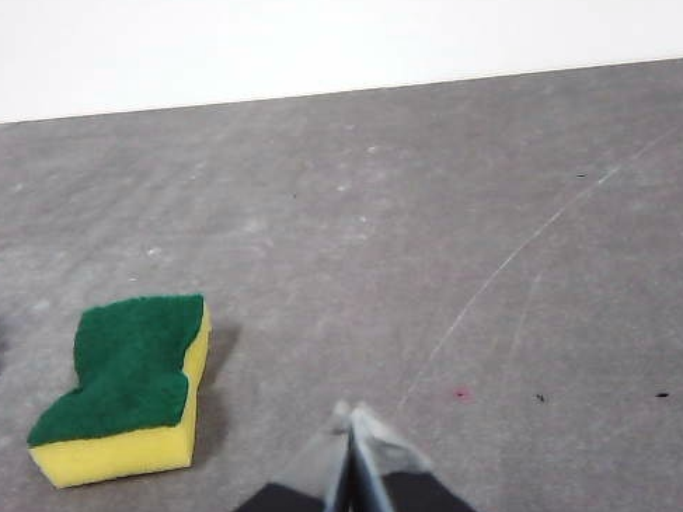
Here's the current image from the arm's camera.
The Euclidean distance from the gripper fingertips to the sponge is sixteen centimetres.
